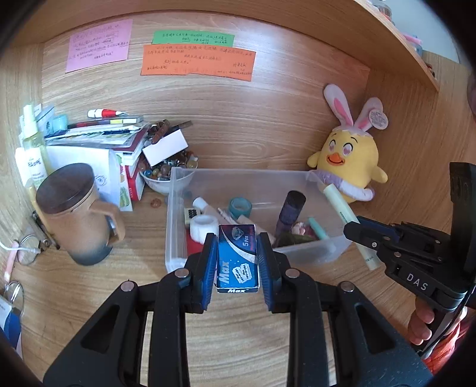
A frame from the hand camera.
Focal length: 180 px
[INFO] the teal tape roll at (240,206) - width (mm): 41
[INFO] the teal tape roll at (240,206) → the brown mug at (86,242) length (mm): 243
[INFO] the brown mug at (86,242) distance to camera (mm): 157
